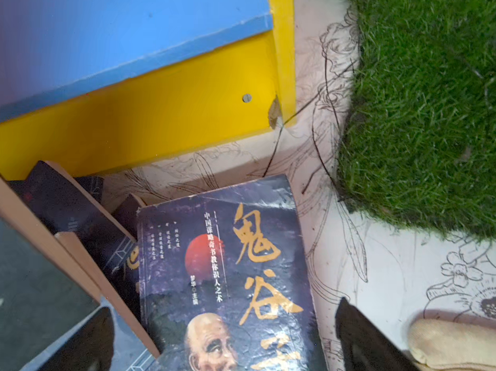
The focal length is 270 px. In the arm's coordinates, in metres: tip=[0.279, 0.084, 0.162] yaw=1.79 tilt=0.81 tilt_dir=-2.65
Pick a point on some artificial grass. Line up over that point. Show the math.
Artificial grass: at (476, 149)
Spot straight below the gripper: (269, 291)
Error right in the picture ≈ 0.161 m
Error up in the picture ≈ 0.099 m
Picture right, in the arm's axes = (cos(yaw), sin(yaw)) = (cos(1.79), sin(1.79)) = (-0.217, 0.976)
Picture up, in the arm's axes = (-sin(yaw), cos(yaw)) = (-0.976, -0.217)
Move = error right × picture right + error up × picture up = 0.161 × (-0.217, 0.976) + 0.099 × (-0.976, -0.217) = (-0.132, 0.136) m
New position = tip + move = (0.279, 0.084) + (-0.132, 0.136) = (0.147, 0.220) m
Length of the move = √((-0.132)² + 0.136²) = 0.190 m
Already lined up (within 0.02 m)? 0.190 ≥ 0.02, so no
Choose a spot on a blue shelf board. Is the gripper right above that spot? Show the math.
Blue shelf board: at (54, 19)
Spot straight below the gripper: (269, 291)
Error right in the picture ≈ -0.125 m
Error up in the picture ≈ 0.166 m
Picture right, in the arm's axes = (cos(yaw), sin(yaw)) = (cos(1.79), sin(1.79)) = (-0.217, 0.976)
Picture up, in the arm's axes = (-sin(yaw), cos(yaw)) = (-0.976, -0.217)
Move = error right × picture right + error up × picture up = -0.125 × (-0.217, 0.976) + 0.166 × (-0.976, -0.217) = (-0.135, -0.158) m
New position = tip + move = (0.279, 0.084) + (-0.135, -0.158) = (0.144, -0.074) m
Length of the move = √((-0.135)² + (-0.158)²) = 0.208 m
Lined up (within 0.02 m)? 0.208 ≥ 0.02, so no
